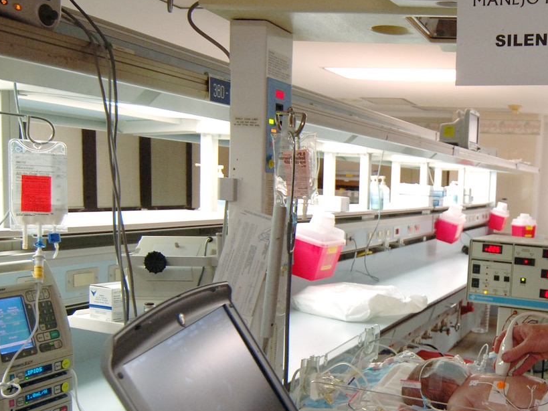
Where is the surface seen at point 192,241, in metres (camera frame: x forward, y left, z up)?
(2.13, 0.25, -0.13)

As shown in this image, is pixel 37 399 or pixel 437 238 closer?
pixel 37 399

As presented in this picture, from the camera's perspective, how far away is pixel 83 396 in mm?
2343

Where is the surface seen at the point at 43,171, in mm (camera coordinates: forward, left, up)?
(2031, 648, 90)

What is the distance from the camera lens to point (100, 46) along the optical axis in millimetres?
1360

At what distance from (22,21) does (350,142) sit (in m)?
2.07

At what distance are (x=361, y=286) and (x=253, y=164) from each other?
2.09 metres

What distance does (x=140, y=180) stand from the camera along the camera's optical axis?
22.7 feet

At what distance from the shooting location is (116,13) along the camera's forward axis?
5110mm

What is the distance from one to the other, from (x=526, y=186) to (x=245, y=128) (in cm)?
834

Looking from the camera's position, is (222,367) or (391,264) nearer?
(222,367)

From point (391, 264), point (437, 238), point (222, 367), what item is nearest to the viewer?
point (222, 367)

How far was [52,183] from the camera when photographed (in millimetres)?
2061

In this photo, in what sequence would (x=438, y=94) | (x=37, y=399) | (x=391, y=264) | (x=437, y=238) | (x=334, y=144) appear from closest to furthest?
(x=37, y=399)
(x=334, y=144)
(x=391, y=264)
(x=437, y=238)
(x=438, y=94)

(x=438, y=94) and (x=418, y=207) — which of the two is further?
(x=438, y=94)

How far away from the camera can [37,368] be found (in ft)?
6.59

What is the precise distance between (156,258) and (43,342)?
18.5 inches

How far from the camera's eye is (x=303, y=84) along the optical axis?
7289mm

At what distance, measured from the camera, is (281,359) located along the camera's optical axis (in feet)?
5.33

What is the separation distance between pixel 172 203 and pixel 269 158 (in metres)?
5.99

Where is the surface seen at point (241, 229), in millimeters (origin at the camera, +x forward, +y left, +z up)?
(1476, 64, -59)

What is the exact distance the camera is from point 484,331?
4.63 m

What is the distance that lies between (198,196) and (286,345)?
300 cm
